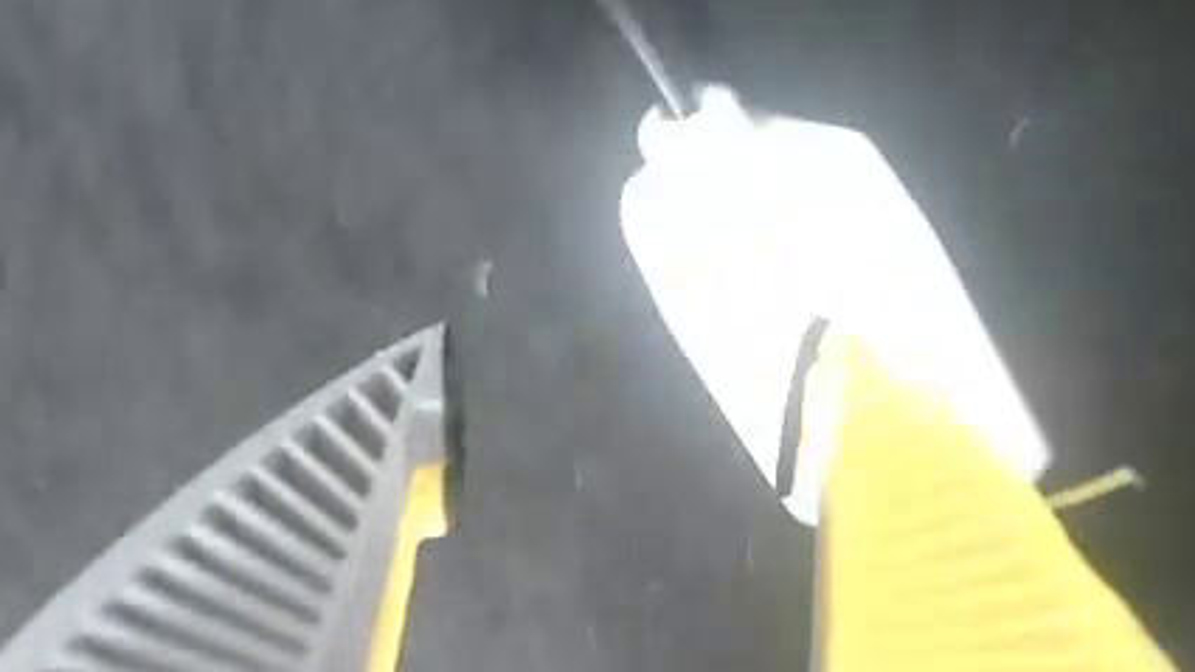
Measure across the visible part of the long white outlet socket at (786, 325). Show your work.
Actual size: about 3.4 cm
Opposite edges: (697, 374), (940, 244)
Size in pixels = sqrt((940 - 697)^2 + (374 - 244)^2) = 276 px
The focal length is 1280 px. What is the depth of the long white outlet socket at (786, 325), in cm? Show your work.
Distance from the camera = focal length * actual size / size in pixels = 1280 * 3.4 / 276 = 15.8 cm
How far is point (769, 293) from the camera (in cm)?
15.6
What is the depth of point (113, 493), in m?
0.17
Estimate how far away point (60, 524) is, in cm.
16.9
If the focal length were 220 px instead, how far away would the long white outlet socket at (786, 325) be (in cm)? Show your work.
Distance from the camera = focal length * actual size / size in pixels = 220 * 3.4 / 276 = 2.7 cm
